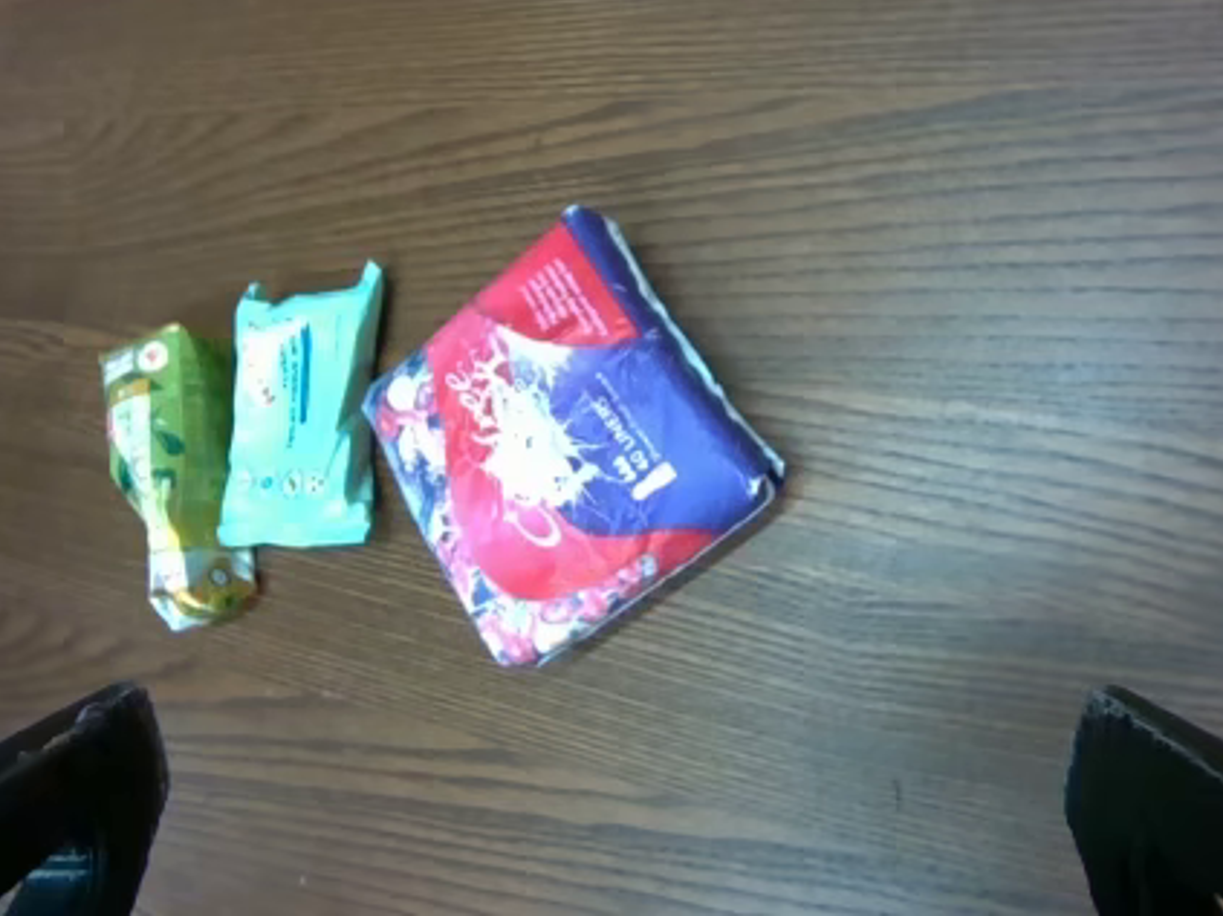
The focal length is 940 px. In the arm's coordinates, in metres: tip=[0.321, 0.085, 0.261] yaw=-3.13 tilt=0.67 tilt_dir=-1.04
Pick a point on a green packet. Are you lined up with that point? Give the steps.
Green packet: pixel (166, 371)
Spot straight below the gripper: (882, 585)
Error right in the picture ≈ -0.325 m
Error up in the picture ≈ 0.092 m
Picture right, in the arm's axes = (cos(yaw), sin(yaw)) = (cos(-3.13), sin(-3.13)) = (-1.000, -0.012)
Picture up, in the arm's axes = (-sin(yaw), cos(yaw)) = (0.012, -1.000)
Move = error right × picture right + error up × picture up = -0.325 × (-1.000, -0.012) + 0.092 × (0.012, -1.000) = (0.326, -0.088) m
Goal = tip + move = (0.321, 0.085) + (0.326, -0.088) = (0.647, -0.003) m
Length of the move = √(0.326² + (-0.088)²) = 0.338 m
Lined up (within 0.02 m)? 0.338 ≥ 0.02, so no
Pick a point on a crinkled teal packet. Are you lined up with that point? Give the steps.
Crinkled teal packet: pixel (302, 466)
Spot straight below the gripper: (882, 585)
Error right in the picture ≈ -0.250 m
Error up in the picture ≈ 0.046 m
Picture right, in the arm's axes = (cos(yaw), sin(yaw)) = (cos(-3.13), sin(-3.13)) = (-1.000, -0.012)
Picture up, in the arm's axes = (-sin(yaw), cos(yaw)) = (0.012, -1.000)
Move = error right × picture right + error up × picture up = -0.250 × (-1.000, -0.012) + 0.046 × (0.012, -1.000) = (0.251, -0.043) m
Goal = tip + move = (0.321, 0.085) + (0.251, -0.043) = (0.572, 0.042) m
Length of the move = √(0.251² + (-0.043)²) = 0.255 m
Lined up (within 0.02 m)? 0.255 ≥ 0.02, so no
